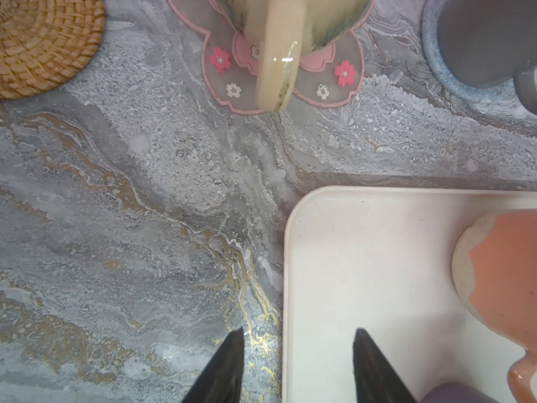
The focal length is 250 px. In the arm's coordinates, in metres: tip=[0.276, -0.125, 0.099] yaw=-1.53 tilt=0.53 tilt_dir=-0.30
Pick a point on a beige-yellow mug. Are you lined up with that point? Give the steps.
Beige-yellow mug: at (290, 14)
Going straight down, the gripper lands at: (271, 278)
Gap right in the image ≈ -0.001 m
Gap up in the image ≈ 0.123 m
Image right, in the arm's axes = (cos(yaw), sin(yaw)) = (cos(-1.53), sin(-1.53)) = (0.041, -0.999)
Image up, in the arm's axes = (-sin(yaw), cos(yaw)) = (0.999, 0.041)
Move = gap right × image right + gap up × image up = -0.001 × (0.041, -0.999) + 0.123 × (0.999, 0.041) = (0.123, 0.006) m
Goal = tip + move = (0.276, -0.125) + (0.123, 0.006) = (0.399, -0.119) m
Length of the move = √(0.123² + 0.006²) = 0.123 m
Lined up (within 0.02 m)? 0.123 ≥ 0.02, so no
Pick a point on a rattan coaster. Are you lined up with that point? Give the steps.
Rattan coaster: at (22, 27)
Going straight down, the gripper lands at: (271, 278)
Gap right in the image ≈ -0.151 m
Gap up in the image ≈ 0.148 m
Image right, in the arm's axes = (cos(yaw), sin(yaw)) = (cos(-1.53), sin(-1.53)) = (0.041, -0.999)
Image up, in the arm's axes = (-sin(yaw), cos(yaw)) = (0.999, 0.041)
Move = gap right × image right + gap up × image up = -0.151 × (0.041, -0.999) + 0.148 × (0.999, 0.041) = (0.142, 0.157) m
Goal = tip + move = (0.276, -0.125) + (0.142, 0.157) = (0.418, 0.032) m
Length of the move = √(0.142² + 0.157²) = 0.212 m
Lined up (within 0.02 m)? 0.212 ≥ 0.02, so no
